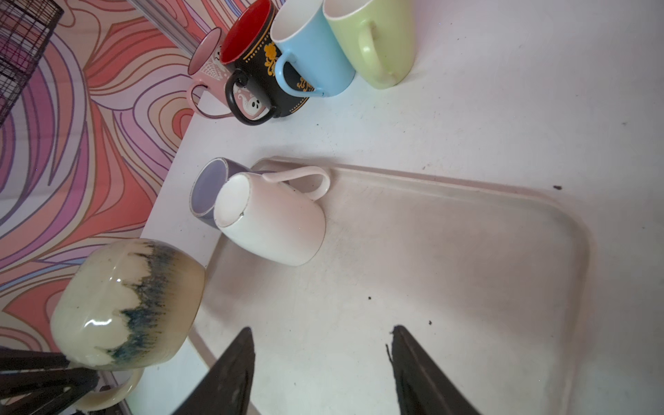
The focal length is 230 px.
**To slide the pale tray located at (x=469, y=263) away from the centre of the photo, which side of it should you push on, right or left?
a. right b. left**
b.

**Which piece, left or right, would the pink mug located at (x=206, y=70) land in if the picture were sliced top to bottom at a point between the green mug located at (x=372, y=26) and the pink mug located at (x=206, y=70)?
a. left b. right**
a.

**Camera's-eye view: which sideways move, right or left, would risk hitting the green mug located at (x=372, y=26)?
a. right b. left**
a.

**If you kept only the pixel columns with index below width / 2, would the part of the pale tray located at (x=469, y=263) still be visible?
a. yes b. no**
b.

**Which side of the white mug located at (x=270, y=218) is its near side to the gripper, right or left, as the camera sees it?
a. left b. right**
b.

